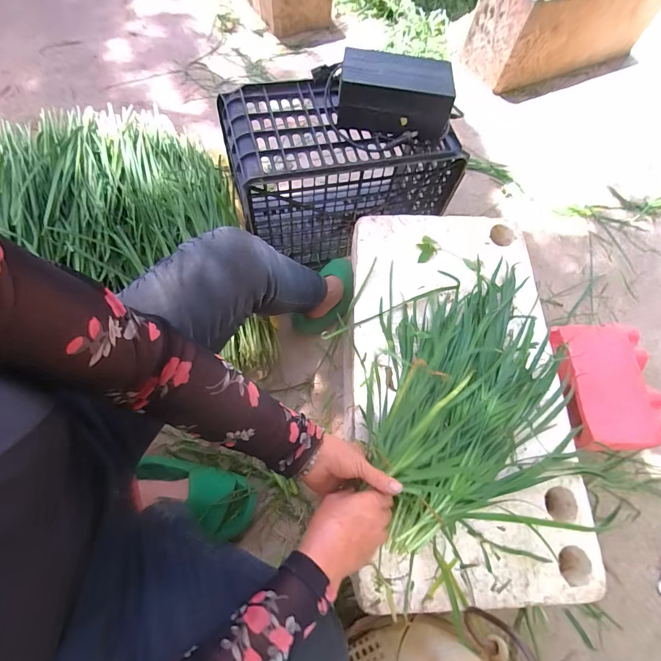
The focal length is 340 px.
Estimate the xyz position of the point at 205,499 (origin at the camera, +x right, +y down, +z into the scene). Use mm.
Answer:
(-225, 305, 613)

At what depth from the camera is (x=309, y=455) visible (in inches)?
15.54

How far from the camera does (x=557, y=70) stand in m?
1.338

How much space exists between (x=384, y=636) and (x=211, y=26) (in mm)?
1838

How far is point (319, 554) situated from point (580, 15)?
1748 mm

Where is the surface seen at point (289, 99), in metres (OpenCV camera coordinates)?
(-0.087, -0.486, 0.715)

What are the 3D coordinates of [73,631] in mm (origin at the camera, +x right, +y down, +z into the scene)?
(-238, 279, 316)

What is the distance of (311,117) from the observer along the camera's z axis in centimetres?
70.3

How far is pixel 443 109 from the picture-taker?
0.629 m

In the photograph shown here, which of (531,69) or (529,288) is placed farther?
(531,69)

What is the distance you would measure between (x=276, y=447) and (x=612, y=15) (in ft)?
6.037

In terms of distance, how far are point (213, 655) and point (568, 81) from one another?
6.408 ft

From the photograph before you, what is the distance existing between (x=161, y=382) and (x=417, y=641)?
20.82 inches

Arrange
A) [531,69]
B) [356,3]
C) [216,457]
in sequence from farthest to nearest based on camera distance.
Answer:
1. [356,3]
2. [531,69]
3. [216,457]

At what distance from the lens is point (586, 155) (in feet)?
4.603

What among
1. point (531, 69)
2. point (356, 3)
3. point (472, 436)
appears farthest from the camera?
point (356, 3)

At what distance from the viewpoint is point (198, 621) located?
350 millimetres

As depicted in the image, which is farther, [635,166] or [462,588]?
[635,166]

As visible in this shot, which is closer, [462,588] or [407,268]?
[462,588]

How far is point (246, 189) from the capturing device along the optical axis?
63.4 centimetres

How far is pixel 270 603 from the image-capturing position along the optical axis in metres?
0.301

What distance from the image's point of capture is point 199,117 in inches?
43.29

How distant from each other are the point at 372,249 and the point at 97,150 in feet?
2.132
